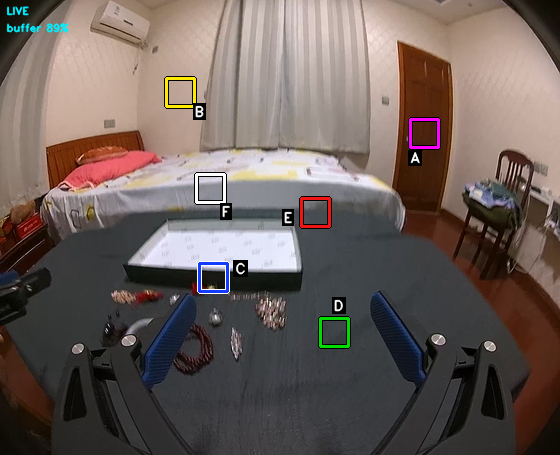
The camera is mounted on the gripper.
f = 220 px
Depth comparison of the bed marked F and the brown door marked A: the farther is the brown door.
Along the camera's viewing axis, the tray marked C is 31.9 centimeters out.
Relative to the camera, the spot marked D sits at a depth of 25.3 centimeters.
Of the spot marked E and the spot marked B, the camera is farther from the spot marked B.
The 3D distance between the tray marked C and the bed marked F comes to 48.1 centimeters.
